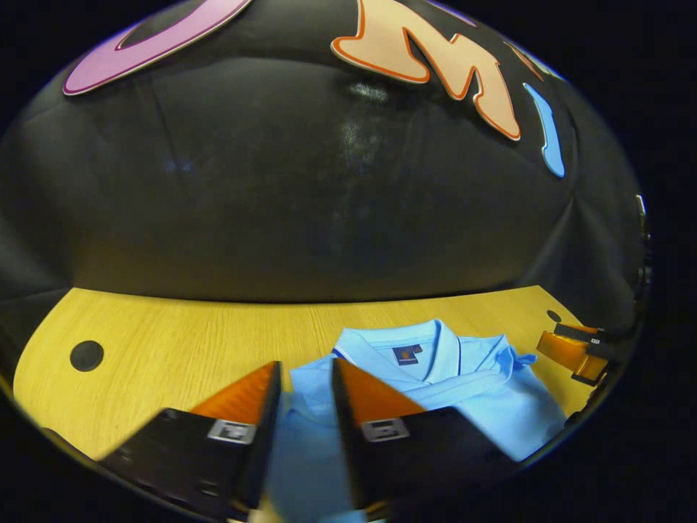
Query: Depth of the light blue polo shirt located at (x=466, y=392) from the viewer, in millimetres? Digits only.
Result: 170
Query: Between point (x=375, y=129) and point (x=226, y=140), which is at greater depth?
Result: point (x=375, y=129)
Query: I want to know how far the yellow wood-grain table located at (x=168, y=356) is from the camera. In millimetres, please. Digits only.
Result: 147
